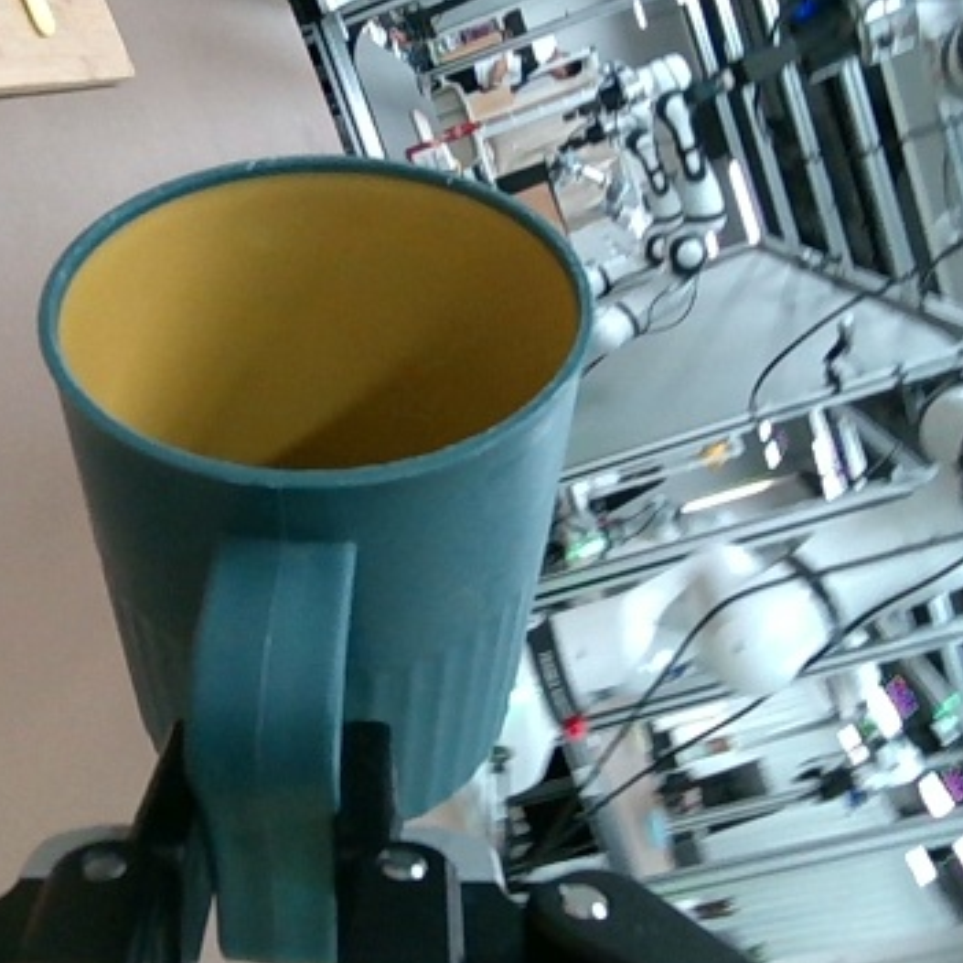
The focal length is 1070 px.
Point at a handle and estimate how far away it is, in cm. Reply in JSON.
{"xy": [270, 640], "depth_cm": 11.9}
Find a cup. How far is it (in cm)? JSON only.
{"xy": [314, 355], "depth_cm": 19.6}
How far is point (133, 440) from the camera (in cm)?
13.0
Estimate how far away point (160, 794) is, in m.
0.136
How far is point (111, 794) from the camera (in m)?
0.506
